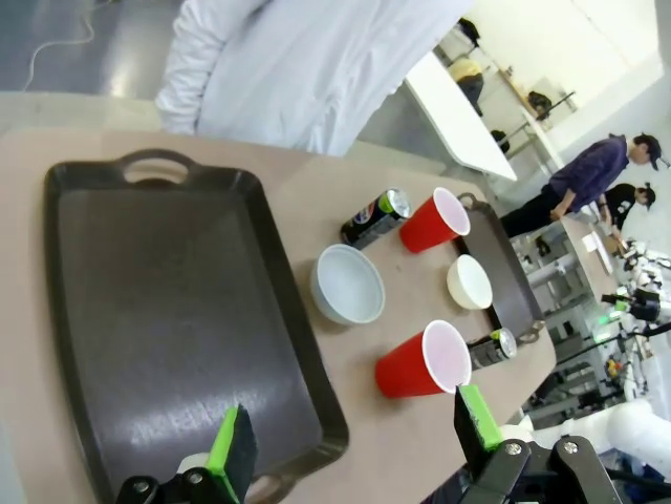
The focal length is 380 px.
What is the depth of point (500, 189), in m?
3.65
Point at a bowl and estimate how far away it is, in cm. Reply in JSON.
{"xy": [346, 282], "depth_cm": 54.6}
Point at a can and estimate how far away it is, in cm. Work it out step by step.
Position in the image: (388, 210)
Endpoints: (366, 207), (386, 233)
Span in the image = sqrt((386 - 366)^2 + (233 - 207)^2) = 33 px
Real span ≈ 4.8 cm
Distance from the camera = focal length * real span / span in the image = 380 * 4.8 / 33 = 55.3 cm
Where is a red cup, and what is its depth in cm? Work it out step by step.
Position in the image: (438, 221)
Endpoints: (424, 201), (440, 242)
Span in the image = sqrt((440 - 424)^2 + (242 - 201)^2) = 44 px
Real span ≈ 7.9 cm
Distance from the camera = focal length * real span / span in the image = 380 * 7.9 / 44 = 68.2 cm
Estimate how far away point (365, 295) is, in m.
0.54
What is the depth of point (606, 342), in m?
1.65
